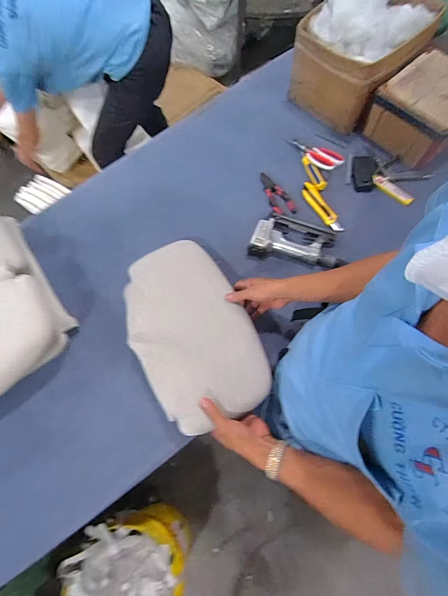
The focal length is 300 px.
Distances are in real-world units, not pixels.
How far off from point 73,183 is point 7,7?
874 mm

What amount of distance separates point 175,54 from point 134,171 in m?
1.611

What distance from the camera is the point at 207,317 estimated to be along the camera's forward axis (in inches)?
25.21

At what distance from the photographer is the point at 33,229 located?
860 mm

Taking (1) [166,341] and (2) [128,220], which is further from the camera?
(2) [128,220]

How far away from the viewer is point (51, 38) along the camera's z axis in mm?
1031

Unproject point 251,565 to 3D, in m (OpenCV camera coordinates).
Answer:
(0.107, 1.037, 1.165)

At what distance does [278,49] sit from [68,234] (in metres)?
2.358

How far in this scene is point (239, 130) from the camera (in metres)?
0.918

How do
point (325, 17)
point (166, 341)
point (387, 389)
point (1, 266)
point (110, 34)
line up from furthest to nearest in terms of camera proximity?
1. point (110, 34)
2. point (325, 17)
3. point (1, 266)
4. point (166, 341)
5. point (387, 389)

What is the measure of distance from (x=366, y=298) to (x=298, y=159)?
0.630 meters

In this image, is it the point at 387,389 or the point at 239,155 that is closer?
the point at 387,389

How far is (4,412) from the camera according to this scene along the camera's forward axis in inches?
26.53

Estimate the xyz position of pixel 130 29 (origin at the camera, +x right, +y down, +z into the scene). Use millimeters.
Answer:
(-315, -910, 1017)

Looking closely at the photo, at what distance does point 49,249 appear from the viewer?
834 mm

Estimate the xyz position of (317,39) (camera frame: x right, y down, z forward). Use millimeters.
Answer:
(238, -659, 767)

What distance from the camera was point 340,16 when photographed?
2.411 ft

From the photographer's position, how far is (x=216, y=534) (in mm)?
1196

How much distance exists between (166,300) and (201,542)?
108.0 cm

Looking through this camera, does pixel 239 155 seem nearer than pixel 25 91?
Yes

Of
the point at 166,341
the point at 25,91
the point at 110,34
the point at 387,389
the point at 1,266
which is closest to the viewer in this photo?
the point at 387,389

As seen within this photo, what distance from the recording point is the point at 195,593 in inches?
44.36

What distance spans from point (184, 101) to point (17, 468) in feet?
6.644
